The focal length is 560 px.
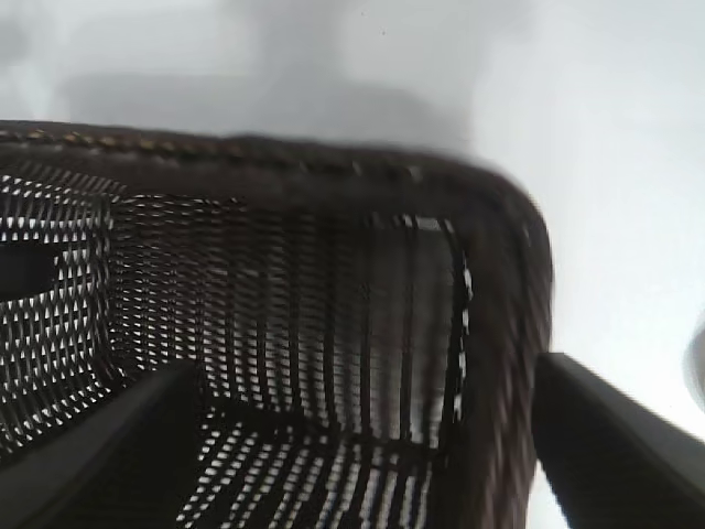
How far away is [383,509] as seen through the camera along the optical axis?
0.28 meters

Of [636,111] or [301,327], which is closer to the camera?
[636,111]

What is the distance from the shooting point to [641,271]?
0.30 m

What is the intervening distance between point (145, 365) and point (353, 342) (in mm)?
141

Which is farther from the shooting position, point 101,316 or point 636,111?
point 101,316

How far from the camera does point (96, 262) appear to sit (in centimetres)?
36.7

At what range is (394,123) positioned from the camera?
33.6 centimetres

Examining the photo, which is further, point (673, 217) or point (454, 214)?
point (673, 217)

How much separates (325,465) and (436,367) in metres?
0.08

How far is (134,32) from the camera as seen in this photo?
1.281 ft

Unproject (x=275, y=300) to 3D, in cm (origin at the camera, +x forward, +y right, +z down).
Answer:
(35.7, -5.1, 3.1)

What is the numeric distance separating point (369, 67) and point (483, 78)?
6.8cm

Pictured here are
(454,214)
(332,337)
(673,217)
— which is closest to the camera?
(454,214)

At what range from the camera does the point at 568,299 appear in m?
0.31

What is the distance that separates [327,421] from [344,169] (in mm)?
172

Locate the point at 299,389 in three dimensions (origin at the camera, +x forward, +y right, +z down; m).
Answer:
(0.349, -0.035, 0.085)

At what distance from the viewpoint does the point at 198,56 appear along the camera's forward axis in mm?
376

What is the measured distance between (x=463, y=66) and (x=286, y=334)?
7.54 inches

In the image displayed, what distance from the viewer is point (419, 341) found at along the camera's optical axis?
1.078ft

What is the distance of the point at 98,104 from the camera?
1.311 feet

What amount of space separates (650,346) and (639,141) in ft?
0.35

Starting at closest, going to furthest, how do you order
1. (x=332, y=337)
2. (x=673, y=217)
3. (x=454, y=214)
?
1. (x=454, y=214)
2. (x=673, y=217)
3. (x=332, y=337)

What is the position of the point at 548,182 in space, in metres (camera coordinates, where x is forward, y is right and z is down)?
(0.310, 0.105, -0.038)
